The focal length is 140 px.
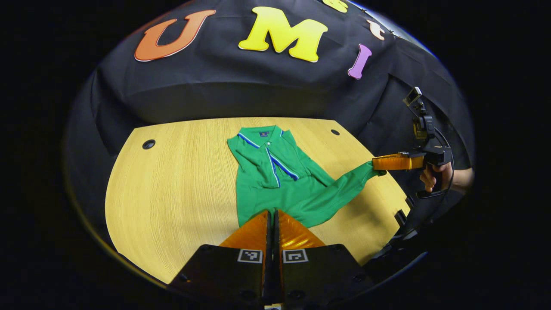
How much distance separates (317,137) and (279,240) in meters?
0.528

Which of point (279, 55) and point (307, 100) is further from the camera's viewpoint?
point (307, 100)

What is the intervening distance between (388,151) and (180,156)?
1187 millimetres

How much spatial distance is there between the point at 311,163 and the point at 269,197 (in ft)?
0.592

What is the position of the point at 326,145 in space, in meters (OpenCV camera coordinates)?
(0.214, -0.057, 0.528)

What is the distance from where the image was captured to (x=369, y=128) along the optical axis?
849 millimetres

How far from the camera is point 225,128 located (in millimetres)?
477

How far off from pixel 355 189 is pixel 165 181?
419mm

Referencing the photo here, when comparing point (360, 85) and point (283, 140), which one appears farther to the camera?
point (360, 85)

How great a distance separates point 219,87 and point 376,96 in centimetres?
98.7

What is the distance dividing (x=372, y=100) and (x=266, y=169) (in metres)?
0.935

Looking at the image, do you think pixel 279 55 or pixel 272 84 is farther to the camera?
pixel 272 84

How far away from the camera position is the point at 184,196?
0.246m

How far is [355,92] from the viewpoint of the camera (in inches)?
25.12

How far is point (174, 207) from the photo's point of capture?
0.217 metres

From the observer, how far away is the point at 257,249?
7.4 cm

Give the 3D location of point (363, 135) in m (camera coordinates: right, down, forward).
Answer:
(0.700, -0.199, 0.907)

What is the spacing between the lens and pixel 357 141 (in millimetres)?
648

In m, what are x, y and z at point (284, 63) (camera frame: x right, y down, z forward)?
(0.041, -0.419, 0.416)

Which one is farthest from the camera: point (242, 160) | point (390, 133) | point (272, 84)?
point (390, 133)

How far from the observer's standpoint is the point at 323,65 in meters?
0.460

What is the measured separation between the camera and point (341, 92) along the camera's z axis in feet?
2.020

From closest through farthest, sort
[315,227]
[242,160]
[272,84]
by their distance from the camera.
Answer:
[315,227] < [242,160] < [272,84]
